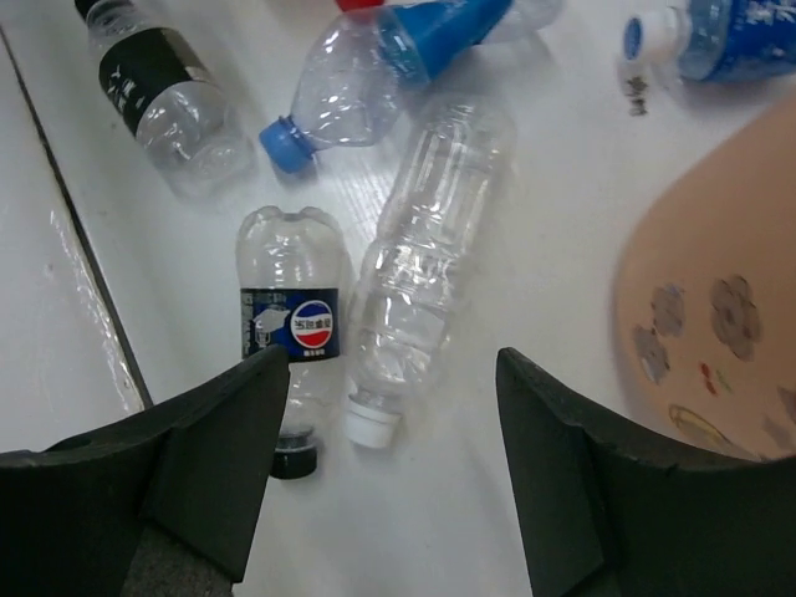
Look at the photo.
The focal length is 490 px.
From this photo, how wide is the label at pixel (296, 320)? No need to be exact.
Answer:
0.05 meters
From where this photo was taken, how far away is the blue-labelled bottle at pixel (377, 55)? No need to be exact.
Answer:
0.29 meters
